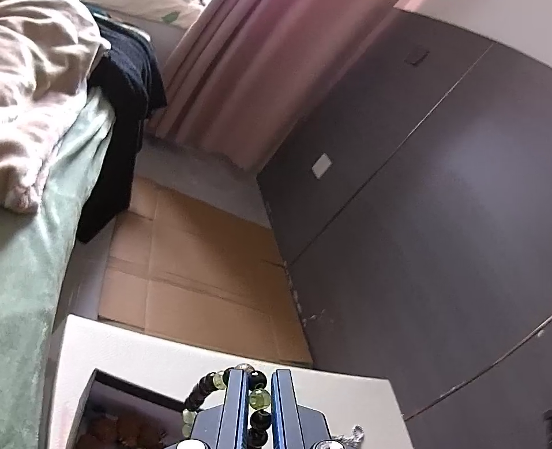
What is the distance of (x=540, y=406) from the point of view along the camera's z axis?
0.51 metres

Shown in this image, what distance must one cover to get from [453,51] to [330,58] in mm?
574

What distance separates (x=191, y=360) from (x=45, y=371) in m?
0.14

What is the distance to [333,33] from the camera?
141.5 cm

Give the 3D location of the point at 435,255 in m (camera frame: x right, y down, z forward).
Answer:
(0.432, 0.070, 0.890)

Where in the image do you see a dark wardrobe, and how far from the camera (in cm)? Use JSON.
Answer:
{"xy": [485, 210], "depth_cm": 80.8}

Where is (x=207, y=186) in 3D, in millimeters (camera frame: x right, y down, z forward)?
(-300, -174, 1551)

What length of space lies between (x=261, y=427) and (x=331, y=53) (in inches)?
64.06

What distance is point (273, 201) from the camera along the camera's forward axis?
1684mm

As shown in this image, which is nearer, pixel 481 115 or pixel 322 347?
pixel 481 115

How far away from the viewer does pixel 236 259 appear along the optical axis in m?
1.27

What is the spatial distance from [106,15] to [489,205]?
4.986 ft

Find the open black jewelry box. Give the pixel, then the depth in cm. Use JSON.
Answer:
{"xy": [122, 430], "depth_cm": 19.9}

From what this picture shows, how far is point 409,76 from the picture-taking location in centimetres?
122.0

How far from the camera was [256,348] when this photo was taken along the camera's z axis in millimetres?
998

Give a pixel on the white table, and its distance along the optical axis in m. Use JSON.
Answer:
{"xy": [347, 401], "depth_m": 0.398}

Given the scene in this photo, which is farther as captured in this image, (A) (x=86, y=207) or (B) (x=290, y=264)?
(B) (x=290, y=264)

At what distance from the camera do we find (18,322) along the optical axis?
0.23 metres

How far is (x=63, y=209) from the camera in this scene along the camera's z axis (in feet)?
1.20

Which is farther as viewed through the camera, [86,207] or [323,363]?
[323,363]
